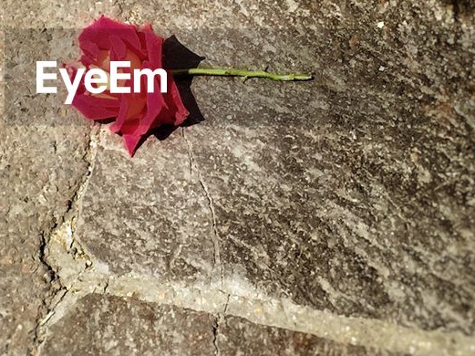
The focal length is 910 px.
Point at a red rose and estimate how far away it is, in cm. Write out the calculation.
Location: (130, 102)
Edges: (98, 17), (149, 130)
Span in pixels = sqrt((149 - 98)**2 + (130 - 17)**2) = 124 px
Actual span ~ 7.2 cm
Depth = focal length * actual span / span in pixels = 910 * 7.2 / 124 = 52.8 cm
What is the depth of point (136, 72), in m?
0.528
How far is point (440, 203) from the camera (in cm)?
56.2
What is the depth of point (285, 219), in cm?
55.4
